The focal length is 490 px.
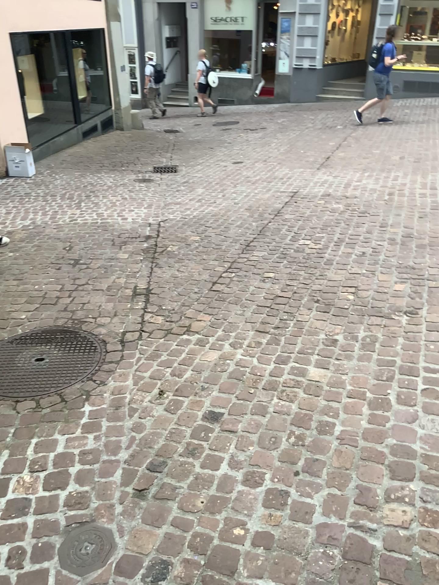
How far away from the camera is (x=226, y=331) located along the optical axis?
2990 mm

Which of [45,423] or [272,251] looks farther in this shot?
[272,251]

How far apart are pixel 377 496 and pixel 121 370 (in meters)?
1.49

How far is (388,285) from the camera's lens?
3330mm

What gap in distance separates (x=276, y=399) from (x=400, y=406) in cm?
56

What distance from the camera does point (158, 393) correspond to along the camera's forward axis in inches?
98.2

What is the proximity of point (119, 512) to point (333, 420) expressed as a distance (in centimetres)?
99

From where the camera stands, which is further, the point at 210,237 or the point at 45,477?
the point at 210,237

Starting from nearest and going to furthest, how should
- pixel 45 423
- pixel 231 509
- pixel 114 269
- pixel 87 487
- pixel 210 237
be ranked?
pixel 231 509, pixel 87 487, pixel 45 423, pixel 114 269, pixel 210 237

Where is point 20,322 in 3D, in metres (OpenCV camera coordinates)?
(-1.31, 0.24, 3.22)

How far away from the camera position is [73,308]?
3385 millimetres

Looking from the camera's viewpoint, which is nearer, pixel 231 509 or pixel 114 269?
pixel 231 509

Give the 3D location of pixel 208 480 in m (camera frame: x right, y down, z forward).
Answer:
(-0.04, 0.77, 1.94)

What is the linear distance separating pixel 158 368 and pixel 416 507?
4.81ft

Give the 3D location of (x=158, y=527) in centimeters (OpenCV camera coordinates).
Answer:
(-22, 88, 177)

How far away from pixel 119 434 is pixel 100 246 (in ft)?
8.40

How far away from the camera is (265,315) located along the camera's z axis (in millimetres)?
3123

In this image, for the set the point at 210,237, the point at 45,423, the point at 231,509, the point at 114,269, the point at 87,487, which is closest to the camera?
the point at 231,509

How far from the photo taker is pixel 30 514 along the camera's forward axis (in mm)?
1838

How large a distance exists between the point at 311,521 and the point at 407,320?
1548 millimetres

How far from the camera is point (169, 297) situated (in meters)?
3.51

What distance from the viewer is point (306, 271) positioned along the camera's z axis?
3.68m

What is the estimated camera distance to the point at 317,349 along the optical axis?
269 cm
